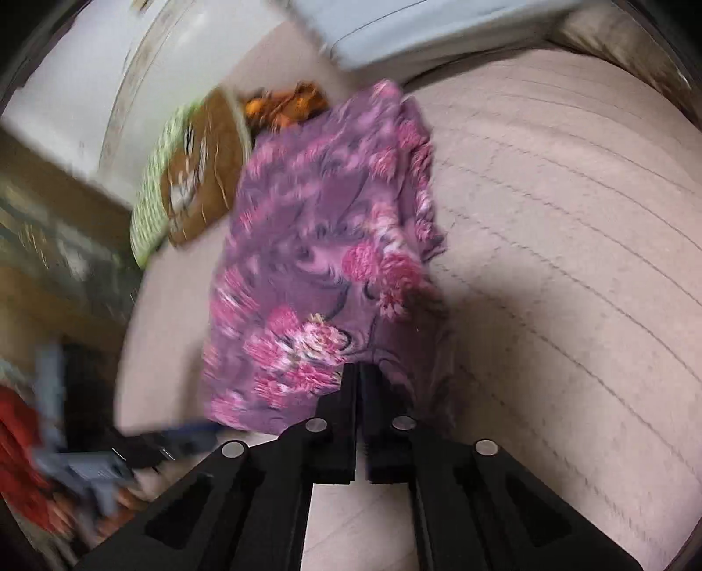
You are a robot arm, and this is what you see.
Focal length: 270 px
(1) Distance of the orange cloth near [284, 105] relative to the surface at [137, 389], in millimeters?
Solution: 575
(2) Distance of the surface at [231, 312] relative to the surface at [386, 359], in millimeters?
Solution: 115
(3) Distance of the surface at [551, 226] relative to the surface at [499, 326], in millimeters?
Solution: 60
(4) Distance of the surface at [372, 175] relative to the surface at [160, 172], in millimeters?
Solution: 675
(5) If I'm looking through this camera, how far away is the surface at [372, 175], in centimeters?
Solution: 15
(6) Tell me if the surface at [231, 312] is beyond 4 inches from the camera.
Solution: yes
